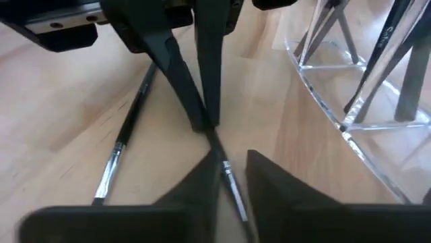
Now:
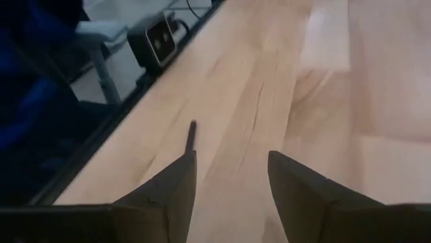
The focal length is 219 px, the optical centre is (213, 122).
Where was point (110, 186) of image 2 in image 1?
out of view
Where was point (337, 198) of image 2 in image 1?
on the gripper
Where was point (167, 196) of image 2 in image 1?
on the gripper
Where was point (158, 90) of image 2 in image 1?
out of view
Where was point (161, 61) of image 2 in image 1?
out of view
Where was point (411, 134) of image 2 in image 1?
out of view
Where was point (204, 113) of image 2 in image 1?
out of view
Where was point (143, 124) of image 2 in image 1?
out of view
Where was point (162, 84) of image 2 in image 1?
out of view
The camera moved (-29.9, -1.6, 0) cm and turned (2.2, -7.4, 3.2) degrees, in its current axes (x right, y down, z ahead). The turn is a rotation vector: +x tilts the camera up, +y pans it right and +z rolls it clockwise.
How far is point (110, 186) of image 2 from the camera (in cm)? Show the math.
Match in image 1: out of view, so can't triangulate
Depth by eye ≈ 16.5 cm
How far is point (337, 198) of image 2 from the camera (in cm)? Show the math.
Match in image 1: it moves with the camera, so can't triangulate
Depth by eye ≈ 6.2 cm
